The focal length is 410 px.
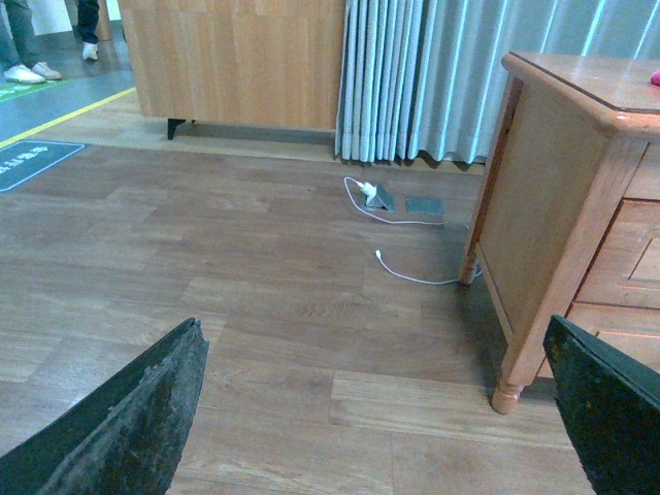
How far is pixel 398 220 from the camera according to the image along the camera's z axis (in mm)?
1293

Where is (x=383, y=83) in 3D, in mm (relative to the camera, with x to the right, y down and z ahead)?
(195, -620, 1493)

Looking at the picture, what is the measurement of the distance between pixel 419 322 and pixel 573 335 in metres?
0.849

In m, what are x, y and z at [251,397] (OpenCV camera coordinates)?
(-0.140, 0.257, 0.731)

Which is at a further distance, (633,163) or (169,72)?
(169,72)

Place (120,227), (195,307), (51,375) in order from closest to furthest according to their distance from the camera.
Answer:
(51,375) → (195,307) → (120,227)

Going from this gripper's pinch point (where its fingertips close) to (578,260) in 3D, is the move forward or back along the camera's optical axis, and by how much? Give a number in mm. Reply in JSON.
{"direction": "forward", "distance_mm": 408}

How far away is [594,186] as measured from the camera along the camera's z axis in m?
0.455

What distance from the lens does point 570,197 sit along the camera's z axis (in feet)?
1.631

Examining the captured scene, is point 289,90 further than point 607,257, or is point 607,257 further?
point 289,90

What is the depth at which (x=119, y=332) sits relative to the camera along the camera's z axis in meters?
0.852

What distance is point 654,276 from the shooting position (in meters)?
0.514

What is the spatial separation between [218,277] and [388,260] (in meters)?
0.445

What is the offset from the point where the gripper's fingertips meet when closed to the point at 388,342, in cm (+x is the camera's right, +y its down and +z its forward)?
(11.3, 16.5, 75.6)

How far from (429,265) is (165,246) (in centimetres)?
71.4

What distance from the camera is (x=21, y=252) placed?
1066 millimetres

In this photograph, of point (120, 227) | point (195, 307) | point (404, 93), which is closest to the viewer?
point (195, 307)

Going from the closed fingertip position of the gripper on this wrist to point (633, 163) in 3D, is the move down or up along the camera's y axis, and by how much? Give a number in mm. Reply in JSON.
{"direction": "up", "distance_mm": 117}

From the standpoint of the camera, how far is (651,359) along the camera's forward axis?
58.0 centimetres

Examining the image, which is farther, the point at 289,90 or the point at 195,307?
the point at 289,90

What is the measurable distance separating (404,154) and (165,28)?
1044mm

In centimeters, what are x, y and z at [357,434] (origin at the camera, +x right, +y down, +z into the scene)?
(4.5, 29.9, 67.5)

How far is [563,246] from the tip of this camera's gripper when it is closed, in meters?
0.494

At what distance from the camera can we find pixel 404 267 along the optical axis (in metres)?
1.082

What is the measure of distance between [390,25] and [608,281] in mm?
1191

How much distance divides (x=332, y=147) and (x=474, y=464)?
142.3 cm

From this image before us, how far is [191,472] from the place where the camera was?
0.611m
